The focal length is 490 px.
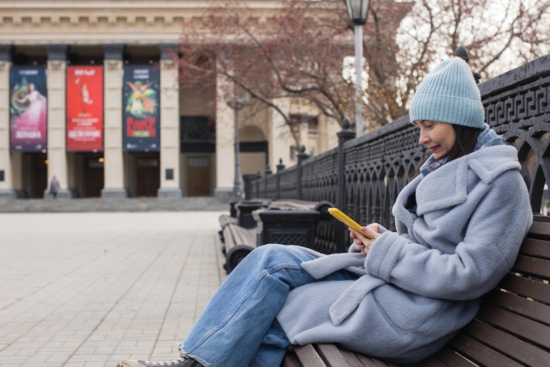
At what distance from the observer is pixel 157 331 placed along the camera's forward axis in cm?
404

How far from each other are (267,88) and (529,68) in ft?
48.5

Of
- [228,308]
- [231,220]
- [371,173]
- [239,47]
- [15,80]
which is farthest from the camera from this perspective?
[15,80]

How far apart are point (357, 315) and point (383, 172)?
9.44 feet

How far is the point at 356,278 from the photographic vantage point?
2219 mm

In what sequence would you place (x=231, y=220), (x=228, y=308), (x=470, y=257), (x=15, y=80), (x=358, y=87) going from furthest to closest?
1. (x=15, y=80)
2. (x=231, y=220)
3. (x=358, y=87)
4. (x=228, y=308)
5. (x=470, y=257)

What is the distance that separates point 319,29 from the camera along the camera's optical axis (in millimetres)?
13453

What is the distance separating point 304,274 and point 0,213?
35.0m

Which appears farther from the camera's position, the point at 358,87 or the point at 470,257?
the point at 358,87

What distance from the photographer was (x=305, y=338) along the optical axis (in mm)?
1946

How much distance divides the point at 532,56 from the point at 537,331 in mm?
10541

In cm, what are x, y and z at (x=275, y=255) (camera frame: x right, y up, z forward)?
(0, -32, 216)

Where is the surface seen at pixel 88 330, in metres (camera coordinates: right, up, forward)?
(-1.55, -1.22, 4.09)

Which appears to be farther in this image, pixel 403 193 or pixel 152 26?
pixel 152 26

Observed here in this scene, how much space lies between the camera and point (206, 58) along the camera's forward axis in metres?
20.4

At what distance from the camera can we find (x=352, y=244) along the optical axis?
224 centimetres

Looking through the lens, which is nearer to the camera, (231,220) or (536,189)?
(536,189)

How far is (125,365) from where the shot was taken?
2.01 m

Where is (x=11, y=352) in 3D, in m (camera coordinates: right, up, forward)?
(-1.87, -1.21, 3.50)

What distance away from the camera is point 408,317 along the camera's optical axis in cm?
183

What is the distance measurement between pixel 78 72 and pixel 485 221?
1625 inches

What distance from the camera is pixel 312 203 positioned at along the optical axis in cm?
657

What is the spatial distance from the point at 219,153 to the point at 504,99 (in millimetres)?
38227
